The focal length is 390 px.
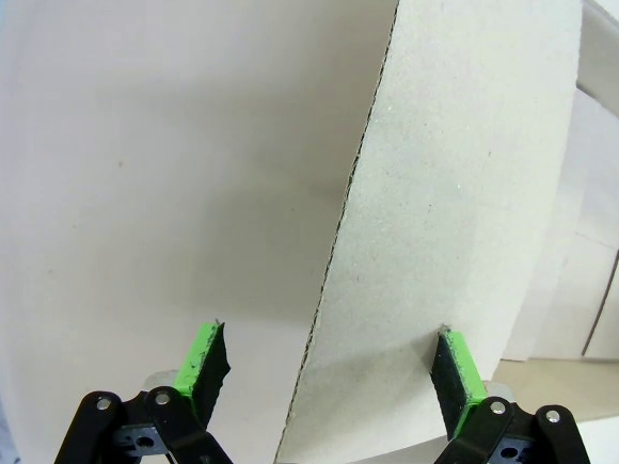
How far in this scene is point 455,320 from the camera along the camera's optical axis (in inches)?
5.83

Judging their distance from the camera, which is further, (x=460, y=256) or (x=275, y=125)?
(x=275, y=125)

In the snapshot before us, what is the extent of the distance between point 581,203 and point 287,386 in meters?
0.30

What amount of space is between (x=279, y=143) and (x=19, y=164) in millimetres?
196

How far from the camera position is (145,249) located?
253 millimetres

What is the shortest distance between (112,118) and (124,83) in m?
0.03

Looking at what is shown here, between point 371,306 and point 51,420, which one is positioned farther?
point 51,420

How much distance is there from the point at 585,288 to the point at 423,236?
0.29 meters

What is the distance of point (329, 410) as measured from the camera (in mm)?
137

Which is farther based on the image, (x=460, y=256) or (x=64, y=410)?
(x=64, y=410)

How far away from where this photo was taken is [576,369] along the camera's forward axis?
304 millimetres

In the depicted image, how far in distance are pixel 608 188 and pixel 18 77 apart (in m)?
0.52

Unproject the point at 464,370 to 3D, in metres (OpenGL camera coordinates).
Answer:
(0.052, -0.046, -0.116)

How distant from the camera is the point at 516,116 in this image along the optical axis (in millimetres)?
138

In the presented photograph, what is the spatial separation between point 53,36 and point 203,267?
20.8 centimetres

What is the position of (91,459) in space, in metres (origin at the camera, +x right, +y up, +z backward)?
(-0.053, -0.055, -0.072)

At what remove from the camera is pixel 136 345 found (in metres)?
0.26

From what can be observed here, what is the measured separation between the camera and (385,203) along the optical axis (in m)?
0.13

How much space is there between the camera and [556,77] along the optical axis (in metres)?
0.14

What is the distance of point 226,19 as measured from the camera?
0.23 m

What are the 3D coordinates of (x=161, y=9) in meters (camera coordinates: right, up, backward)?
(-0.101, 0.155, -0.223)
